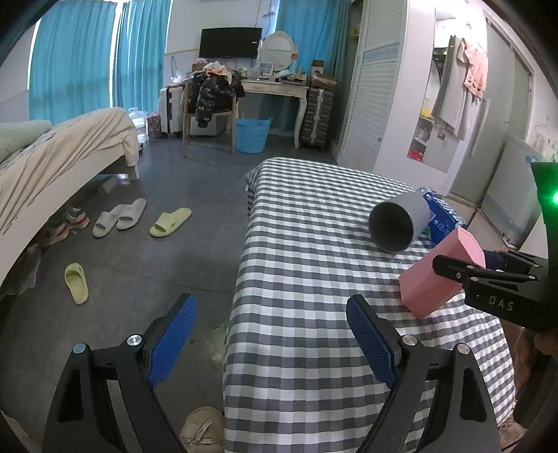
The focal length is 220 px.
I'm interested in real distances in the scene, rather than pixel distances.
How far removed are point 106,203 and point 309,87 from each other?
2.171 metres

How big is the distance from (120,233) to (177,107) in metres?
1.846

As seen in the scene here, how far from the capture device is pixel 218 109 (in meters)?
1.486

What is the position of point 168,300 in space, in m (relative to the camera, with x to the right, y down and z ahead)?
(-0.384, 0.233, 0.718)

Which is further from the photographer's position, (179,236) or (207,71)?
(207,71)

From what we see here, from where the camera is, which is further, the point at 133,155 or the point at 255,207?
the point at 133,155

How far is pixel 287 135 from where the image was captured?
2.470 m

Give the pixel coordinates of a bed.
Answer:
(52, 156)

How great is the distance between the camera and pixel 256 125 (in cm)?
173.0

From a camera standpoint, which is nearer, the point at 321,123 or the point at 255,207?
the point at 255,207

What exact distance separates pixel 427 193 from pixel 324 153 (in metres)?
2.123

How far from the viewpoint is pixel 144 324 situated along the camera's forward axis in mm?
627

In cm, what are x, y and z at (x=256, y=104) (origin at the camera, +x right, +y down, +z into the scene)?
(-17.9, -163.6, 225.0)

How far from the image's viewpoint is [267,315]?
183 mm

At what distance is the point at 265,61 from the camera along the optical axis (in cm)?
185.1

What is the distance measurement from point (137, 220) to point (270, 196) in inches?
38.71

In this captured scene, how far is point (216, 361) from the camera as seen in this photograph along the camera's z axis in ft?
1.946

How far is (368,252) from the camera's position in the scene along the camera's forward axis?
0.261m
